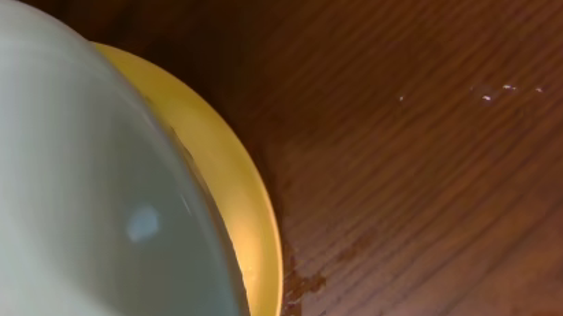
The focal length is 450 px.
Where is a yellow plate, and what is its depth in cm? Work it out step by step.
Location: (232, 193)
Edges: (151, 63), (283, 295)
Span in pixels = sqrt((283 - 151)^2 + (295 - 63)^2) = 267 px
Actual span ≈ 11.1 cm
Depth = focal length * actual span / span in pixels = 450 * 11.1 / 267 = 18.7 cm
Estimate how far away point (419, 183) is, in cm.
18.2
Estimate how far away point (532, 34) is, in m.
0.174
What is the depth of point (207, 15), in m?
0.182
